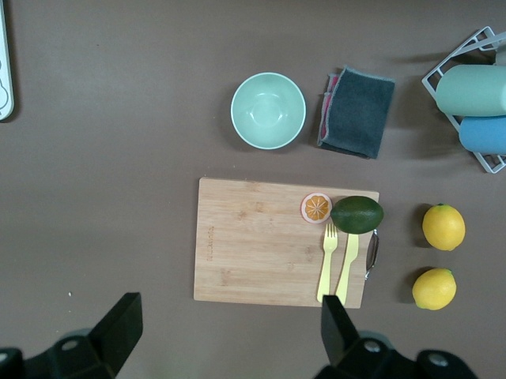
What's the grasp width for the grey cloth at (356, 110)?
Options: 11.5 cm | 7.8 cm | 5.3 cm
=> 11.5 cm
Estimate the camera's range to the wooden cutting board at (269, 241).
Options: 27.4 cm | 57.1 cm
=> 57.1 cm
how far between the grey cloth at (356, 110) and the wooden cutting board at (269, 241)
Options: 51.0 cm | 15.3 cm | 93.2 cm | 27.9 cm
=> 27.9 cm
